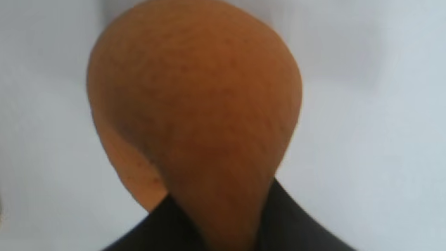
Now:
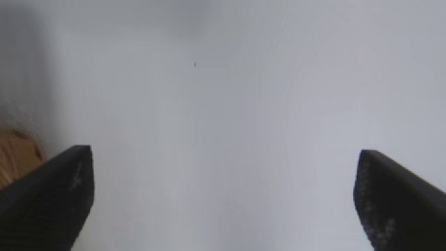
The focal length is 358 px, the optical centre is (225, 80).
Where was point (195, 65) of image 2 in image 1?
out of view
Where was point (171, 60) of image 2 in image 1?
out of view
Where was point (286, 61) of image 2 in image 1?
out of view
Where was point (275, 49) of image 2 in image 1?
out of view
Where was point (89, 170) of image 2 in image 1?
on the gripper
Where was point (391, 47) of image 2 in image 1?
out of view
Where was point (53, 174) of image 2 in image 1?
on the gripper
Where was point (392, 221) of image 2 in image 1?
on the gripper
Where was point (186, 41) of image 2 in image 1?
out of view
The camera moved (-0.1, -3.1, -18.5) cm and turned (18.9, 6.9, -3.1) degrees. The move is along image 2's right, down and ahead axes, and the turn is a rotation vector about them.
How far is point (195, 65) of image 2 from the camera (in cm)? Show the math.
Match in image 1: out of view, so can't triangulate
Estimated depth ≈ 31.2 cm
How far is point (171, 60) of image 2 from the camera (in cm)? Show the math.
Match in image 1: out of view, so can't triangulate
Estimated depth ≈ 31.4 cm
